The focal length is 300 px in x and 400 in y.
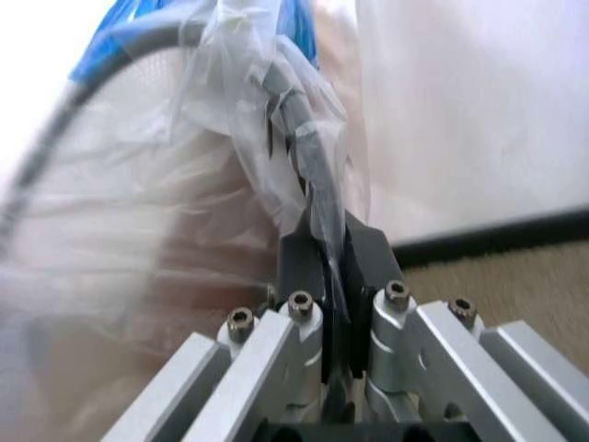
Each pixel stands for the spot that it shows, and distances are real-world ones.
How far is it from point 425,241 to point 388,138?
16.8 cm

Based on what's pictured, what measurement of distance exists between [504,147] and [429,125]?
0.111m

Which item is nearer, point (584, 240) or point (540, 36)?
point (540, 36)

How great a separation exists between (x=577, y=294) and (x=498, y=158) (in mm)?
189

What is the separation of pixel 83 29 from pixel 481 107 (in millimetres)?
543

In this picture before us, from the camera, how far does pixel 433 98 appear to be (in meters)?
0.394

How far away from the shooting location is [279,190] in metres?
0.118

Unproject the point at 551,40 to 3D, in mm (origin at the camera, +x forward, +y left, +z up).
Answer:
(347, -307, 161)

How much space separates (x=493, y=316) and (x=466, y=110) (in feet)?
0.782

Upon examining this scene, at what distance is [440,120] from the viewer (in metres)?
0.407

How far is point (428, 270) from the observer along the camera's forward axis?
20.73 inches

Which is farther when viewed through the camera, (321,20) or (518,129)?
(518,129)

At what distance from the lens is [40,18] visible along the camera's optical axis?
0.400 metres

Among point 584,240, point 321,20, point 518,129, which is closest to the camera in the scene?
point 321,20

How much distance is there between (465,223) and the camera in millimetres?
484

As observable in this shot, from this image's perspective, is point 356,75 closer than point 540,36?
Yes

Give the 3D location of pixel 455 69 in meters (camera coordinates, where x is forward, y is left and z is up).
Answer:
(0.374, -0.207, 0.145)

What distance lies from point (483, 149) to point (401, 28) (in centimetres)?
18.3

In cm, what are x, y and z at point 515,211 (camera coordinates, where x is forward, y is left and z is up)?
(46.3, -35.3, 1.4)

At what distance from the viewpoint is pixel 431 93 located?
39.1cm

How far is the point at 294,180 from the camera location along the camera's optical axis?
0.115 metres

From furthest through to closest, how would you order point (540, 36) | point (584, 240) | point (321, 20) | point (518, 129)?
point (584, 240), point (518, 129), point (540, 36), point (321, 20)

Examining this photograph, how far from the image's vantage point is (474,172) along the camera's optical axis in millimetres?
439
